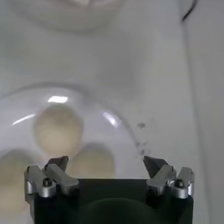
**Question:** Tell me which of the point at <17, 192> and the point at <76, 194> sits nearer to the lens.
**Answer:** The point at <76, 194>

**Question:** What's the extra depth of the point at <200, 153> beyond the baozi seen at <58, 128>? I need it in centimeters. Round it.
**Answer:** 8 cm

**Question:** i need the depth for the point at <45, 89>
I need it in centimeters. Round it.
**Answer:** 33 cm

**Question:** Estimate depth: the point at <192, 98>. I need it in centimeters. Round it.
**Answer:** 44 cm

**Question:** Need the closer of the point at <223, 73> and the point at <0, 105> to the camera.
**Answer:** The point at <0, 105>

